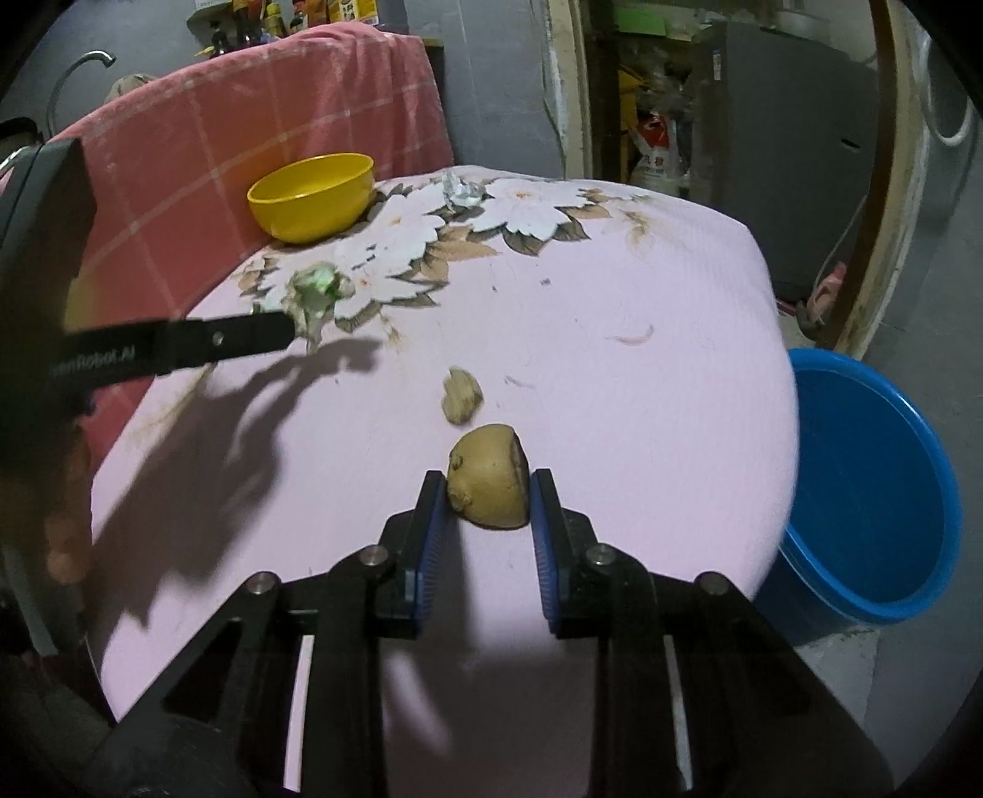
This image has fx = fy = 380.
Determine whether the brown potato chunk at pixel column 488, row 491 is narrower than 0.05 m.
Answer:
yes
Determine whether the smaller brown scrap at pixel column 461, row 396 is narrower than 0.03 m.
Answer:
yes
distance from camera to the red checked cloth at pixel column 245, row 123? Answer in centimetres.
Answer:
26.1 cm
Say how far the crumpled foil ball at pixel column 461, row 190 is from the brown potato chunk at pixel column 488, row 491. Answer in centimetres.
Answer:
24.9 cm
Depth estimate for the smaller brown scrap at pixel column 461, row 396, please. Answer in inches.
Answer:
6.1 in
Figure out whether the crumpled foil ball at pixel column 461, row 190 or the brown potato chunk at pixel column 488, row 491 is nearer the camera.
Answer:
the brown potato chunk
